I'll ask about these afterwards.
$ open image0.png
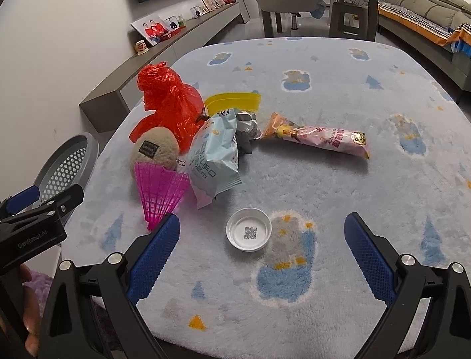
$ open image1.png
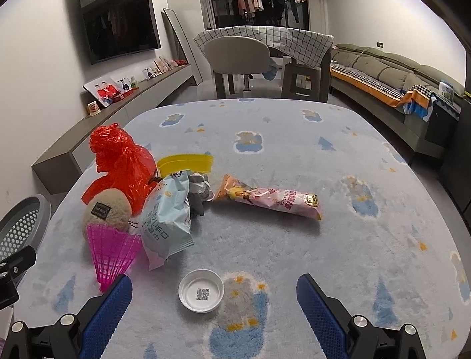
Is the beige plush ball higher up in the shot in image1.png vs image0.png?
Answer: no
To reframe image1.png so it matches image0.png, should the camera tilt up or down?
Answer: down
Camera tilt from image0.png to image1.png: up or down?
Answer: up
